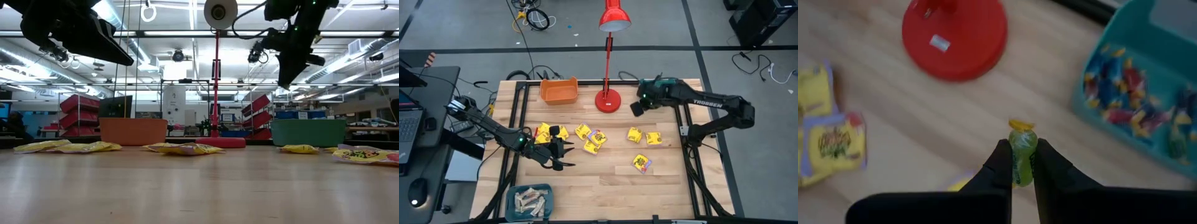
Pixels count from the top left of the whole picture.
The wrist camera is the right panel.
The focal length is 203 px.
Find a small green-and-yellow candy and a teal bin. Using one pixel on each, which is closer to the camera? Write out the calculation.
Small green-and-yellow candy: at (1021, 147), depth ≈ 9.7 cm
Teal bin: at (1147, 74), depth ≈ 26.6 cm
Compare the depths: 9.7 < 26.6
Answer: small green-and-yellow candy
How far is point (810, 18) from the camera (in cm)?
31.5
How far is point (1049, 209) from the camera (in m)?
0.071
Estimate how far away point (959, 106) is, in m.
0.280
